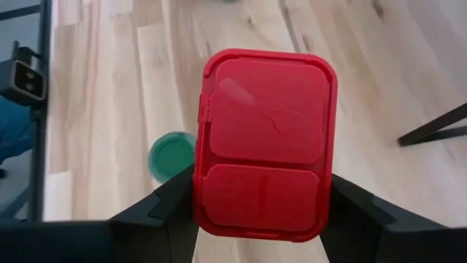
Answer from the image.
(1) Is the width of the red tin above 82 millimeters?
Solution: nope
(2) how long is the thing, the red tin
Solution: 65 millimeters
